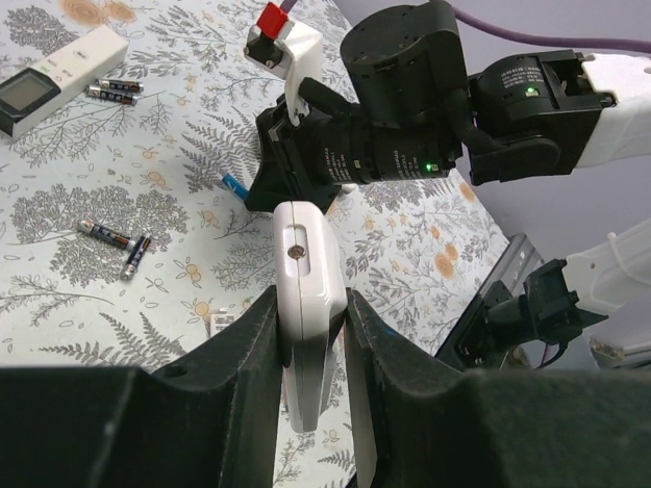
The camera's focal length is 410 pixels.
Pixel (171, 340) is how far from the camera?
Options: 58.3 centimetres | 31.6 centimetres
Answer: 31.6 centimetres
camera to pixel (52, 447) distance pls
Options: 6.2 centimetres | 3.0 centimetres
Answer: 3.0 centimetres
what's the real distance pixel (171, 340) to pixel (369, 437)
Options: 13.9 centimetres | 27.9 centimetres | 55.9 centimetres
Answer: 27.9 centimetres
